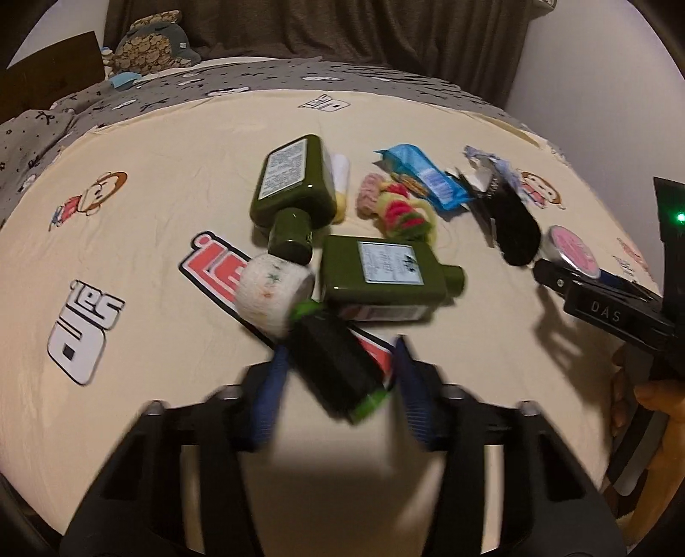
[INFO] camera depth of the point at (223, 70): 0.63 m
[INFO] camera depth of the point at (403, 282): 0.12 m
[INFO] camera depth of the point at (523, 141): 0.44 m
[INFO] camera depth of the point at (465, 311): 0.15 m
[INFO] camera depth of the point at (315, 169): 0.15 m
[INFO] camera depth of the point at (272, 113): 0.31 m
